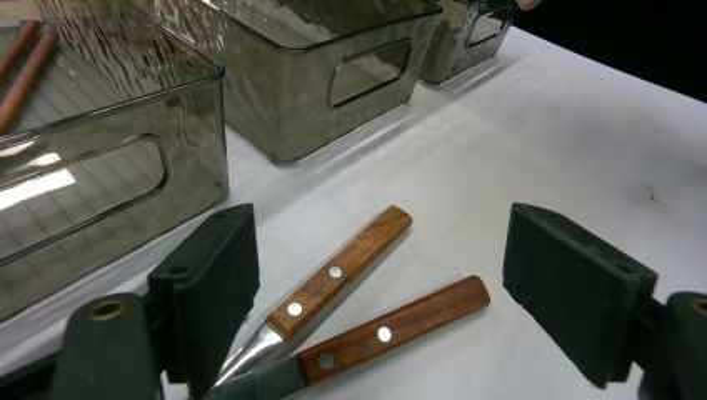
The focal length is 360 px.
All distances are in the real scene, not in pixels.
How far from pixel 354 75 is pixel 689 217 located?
0.931 ft

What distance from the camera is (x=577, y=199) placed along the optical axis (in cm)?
26.1

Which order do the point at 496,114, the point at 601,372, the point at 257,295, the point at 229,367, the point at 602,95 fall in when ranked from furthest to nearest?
the point at 602,95 → the point at 496,114 → the point at 257,295 → the point at 229,367 → the point at 601,372

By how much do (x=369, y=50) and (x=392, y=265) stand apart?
0.13 metres

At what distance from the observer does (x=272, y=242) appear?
0.19 meters

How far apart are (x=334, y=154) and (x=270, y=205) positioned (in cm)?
6.3

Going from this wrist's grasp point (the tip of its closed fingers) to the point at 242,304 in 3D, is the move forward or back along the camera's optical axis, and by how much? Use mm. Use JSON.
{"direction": "back", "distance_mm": 25}

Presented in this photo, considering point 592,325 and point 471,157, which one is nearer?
point 592,325

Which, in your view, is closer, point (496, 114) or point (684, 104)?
point (496, 114)

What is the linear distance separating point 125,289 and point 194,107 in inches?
3.32

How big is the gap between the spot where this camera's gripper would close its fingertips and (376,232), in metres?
0.08

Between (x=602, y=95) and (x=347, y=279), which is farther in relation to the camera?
(x=602, y=95)

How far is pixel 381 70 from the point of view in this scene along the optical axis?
0.31 meters

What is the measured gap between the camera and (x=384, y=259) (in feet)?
0.64

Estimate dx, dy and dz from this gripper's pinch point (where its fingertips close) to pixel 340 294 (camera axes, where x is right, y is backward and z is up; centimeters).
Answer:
(-1.6, -6.2, -3.8)

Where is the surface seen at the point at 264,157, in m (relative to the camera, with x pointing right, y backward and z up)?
(-0.057, -0.232, 0.028)

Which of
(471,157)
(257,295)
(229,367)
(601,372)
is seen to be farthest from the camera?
(471,157)

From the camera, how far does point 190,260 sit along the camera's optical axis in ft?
0.23

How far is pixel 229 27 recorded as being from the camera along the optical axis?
190 mm

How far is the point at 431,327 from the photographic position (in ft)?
0.53

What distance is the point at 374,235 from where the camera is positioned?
0.624ft

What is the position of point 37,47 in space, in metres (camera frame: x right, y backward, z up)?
(-0.223, -0.254, 0.108)

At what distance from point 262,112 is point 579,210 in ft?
0.73

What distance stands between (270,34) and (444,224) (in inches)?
10.22

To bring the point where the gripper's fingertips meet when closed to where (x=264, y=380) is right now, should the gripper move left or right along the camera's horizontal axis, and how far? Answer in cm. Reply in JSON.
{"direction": "left", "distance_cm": 4.3}

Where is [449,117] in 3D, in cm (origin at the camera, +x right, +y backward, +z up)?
(8.2, -30.8, 7.1)

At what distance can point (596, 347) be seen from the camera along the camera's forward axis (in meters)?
0.07
